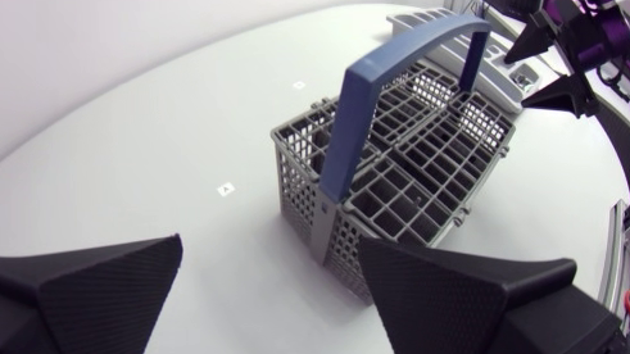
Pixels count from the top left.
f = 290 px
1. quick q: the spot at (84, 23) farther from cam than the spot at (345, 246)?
Yes
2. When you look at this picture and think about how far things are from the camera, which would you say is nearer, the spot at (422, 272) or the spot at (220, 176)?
The spot at (422, 272), I think.
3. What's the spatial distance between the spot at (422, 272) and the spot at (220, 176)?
30.9 centimetres or so.
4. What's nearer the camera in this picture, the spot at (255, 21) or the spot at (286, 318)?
The spot at (286, 318) is the nearer one.
